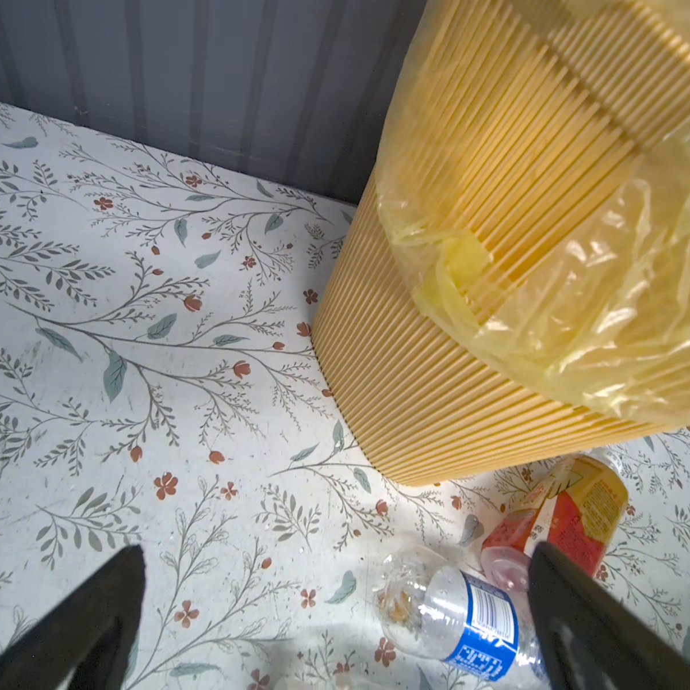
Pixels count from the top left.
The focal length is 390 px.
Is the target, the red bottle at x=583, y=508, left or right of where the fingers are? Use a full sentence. The side of the gripper that the red bottle at x=583, y=508 is on is the right.
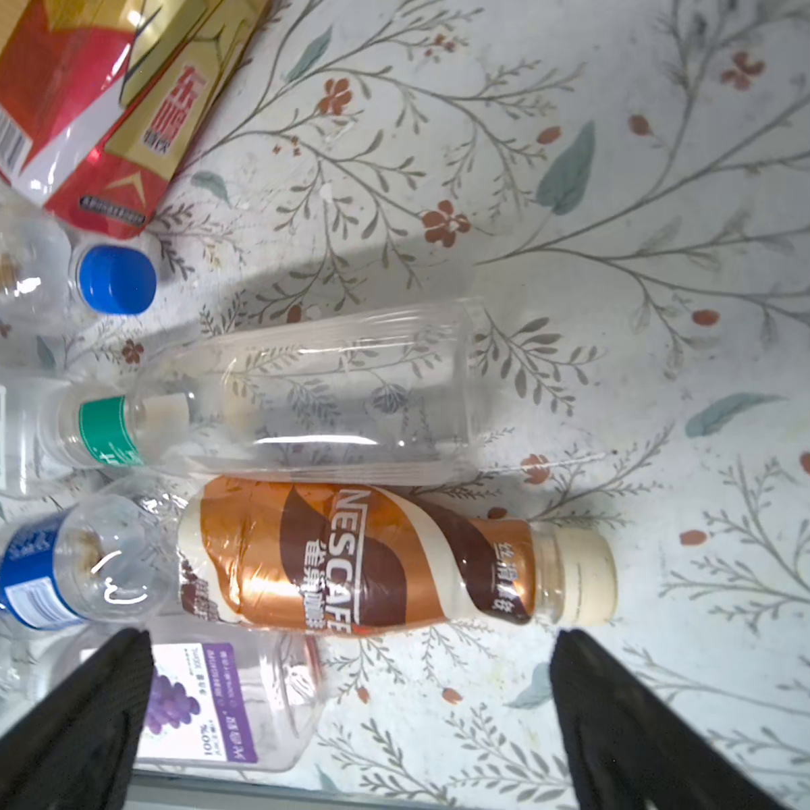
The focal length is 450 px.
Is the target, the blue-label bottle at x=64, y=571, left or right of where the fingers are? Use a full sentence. The side of the gripper that the blue-label bottle at x=64, y=571 is on is the left.
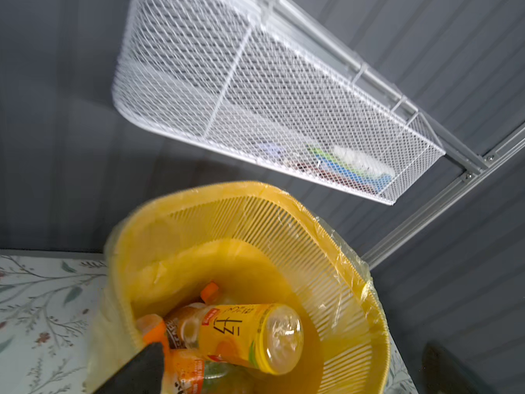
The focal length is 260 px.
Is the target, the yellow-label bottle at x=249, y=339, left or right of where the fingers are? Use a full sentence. The side of the gripper that the yellow-label bottle at x=249, y=339 is on is the left.
